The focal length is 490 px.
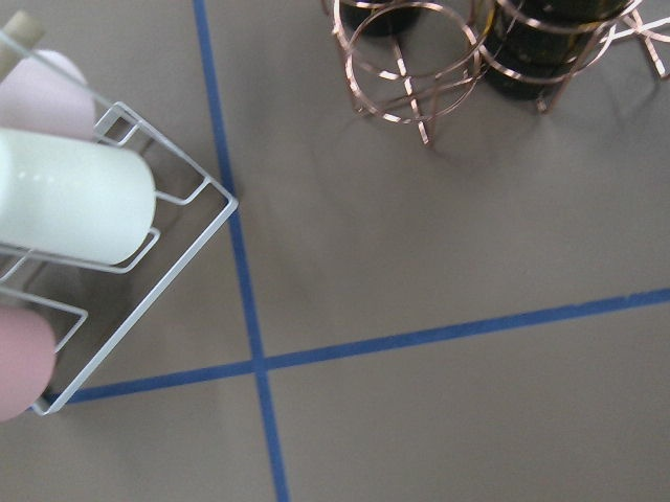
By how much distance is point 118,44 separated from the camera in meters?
0.415

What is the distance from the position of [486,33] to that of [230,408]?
12.52 inches

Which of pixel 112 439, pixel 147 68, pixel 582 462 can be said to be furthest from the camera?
pixel 147 68

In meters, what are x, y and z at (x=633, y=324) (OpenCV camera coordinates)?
(0.206, 0.049, 0.335)

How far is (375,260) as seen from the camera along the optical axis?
363 mm

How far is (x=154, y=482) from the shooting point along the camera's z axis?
0.365m

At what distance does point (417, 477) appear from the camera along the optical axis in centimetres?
34.1

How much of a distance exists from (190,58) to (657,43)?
362mm

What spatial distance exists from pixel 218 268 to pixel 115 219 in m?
0.114

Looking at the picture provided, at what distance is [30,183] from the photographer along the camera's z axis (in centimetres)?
23.8

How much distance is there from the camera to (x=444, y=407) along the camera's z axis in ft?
1.130

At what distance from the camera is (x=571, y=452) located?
1.082 ft

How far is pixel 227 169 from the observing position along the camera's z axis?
0.388 metres

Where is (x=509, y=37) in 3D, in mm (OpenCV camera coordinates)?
(111, -139, 311)

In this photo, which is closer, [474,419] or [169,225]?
[474,419]

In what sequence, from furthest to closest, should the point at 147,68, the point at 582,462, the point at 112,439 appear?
the point at 147,68
the point at 112,439
the point at 582,462

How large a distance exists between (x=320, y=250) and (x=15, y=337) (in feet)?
0.684

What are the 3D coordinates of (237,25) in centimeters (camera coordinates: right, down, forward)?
(-8.1, -18.9, 40.3)

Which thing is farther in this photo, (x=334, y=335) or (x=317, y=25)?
(x=317, y=25)

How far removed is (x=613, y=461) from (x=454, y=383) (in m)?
0.115

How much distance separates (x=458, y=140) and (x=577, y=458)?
0.239 metres

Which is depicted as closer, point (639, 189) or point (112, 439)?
point (639, 189)

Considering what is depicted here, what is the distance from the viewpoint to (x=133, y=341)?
14.99 inches
